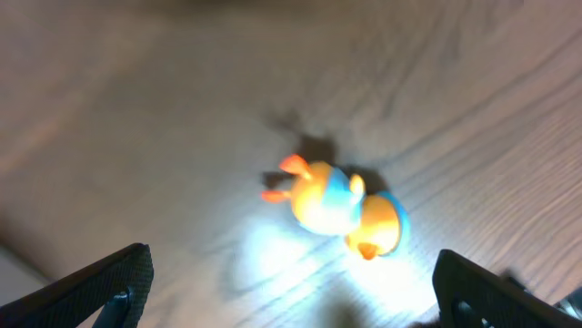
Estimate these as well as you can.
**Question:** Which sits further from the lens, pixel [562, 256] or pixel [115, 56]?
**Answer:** pixel [562, 256]

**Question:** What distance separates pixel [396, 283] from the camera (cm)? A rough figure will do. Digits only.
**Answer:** 29

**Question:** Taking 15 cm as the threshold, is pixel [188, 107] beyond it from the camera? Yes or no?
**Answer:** yes

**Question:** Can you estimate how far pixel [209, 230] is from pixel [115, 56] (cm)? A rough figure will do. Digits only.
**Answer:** 17

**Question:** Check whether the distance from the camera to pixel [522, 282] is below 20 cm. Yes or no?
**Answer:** no

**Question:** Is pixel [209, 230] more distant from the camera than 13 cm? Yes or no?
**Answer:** yes

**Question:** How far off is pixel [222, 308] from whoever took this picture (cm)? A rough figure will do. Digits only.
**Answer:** 29

